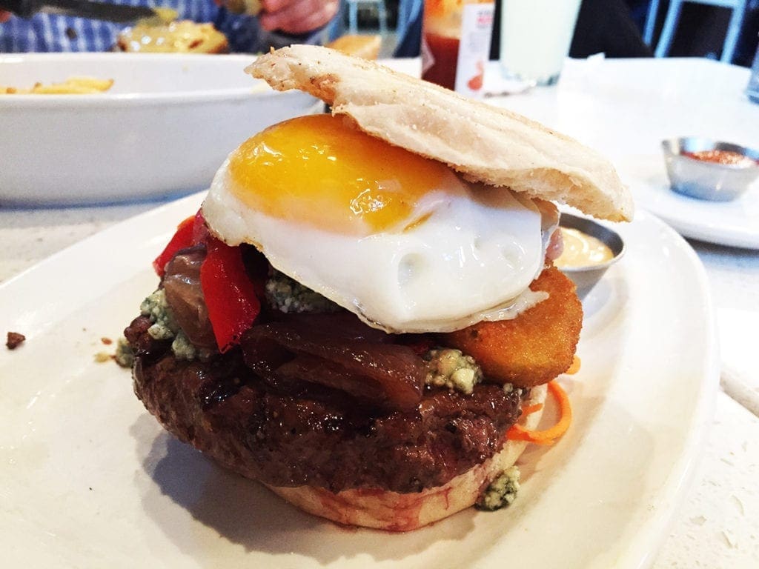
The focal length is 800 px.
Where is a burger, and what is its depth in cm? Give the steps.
Location: (371, 295)
Edges: (242, 474), (508, 114)
Size in pixels = sqrt((508 - 242)^2 + (474 - 114)^2) = 448 px
True size ≈ 12.2 cm
Distance = focal length * true size / size in pixels = 800 * 12.2 / 448 = 21.8 cm
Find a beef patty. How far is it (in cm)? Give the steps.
Location: (316, 422)
Edges: (134, 389), (499, 450)
Size in pixels = sqrt((499 - 134)^2 + (450 - 389)^2) = 370 px
True size ≈ 10.0 cm
Distance = focal length * true size / size in pixels = 800 * 10.0 / 370 = 21.6 cm
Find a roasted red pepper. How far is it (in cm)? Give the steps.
Location: (219, 281)
Edges: (184, 221), (247, 328)
Size in pixels = sqrt((247 - 184)^2 + (328 - 221)^2) = 124 px
True size ≈ 3.6 cm
Distance = focal length * true size / size in pixels = 800 * 3.6 / 124 = 23.2 cm
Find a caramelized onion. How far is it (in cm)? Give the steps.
Location: (337, 358)
Edges: (244, 337), (423, 381)
Size in pixels = sqrt((423 - 244)^2 + (381 - 337)^2) = 184 px
True size ≈ 5.0 cm
Distance = focal length * true size / size in pixels = 800 * 5.0 / 184 = 21.7 cm
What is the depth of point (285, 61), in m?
0.214
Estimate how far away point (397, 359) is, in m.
0.214
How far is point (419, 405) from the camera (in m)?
0.217
